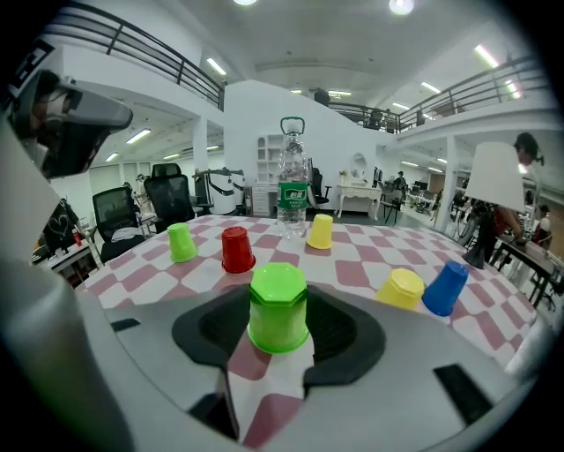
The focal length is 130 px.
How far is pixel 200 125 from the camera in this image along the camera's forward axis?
2.325 meters

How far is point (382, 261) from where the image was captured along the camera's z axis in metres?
0.272

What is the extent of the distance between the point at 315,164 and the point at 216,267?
10.720ft

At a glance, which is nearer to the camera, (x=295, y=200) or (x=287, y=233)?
(x=295, y=200)

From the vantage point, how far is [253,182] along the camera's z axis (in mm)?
3337

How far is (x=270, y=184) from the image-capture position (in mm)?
2855

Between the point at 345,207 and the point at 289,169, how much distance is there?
11.160 feet

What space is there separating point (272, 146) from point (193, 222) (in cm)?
301.5

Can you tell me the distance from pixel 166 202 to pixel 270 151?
2572mm

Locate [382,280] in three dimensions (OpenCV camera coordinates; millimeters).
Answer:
(206, 116, 216)

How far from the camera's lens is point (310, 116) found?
8.652 ft

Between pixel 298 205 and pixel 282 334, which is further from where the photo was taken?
pixel 298 205

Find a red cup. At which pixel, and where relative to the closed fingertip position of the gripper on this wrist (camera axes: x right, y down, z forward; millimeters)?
[236, 248], offset (-71, -4, 131)

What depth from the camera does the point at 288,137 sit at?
0.333 m

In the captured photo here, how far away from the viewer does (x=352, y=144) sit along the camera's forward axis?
271.3 centimetres

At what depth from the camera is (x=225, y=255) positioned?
246mm

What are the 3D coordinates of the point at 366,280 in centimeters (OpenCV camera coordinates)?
(17.1, 11.4, 22.2)

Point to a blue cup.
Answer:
(446, 287)

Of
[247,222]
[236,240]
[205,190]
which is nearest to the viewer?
[236,240]
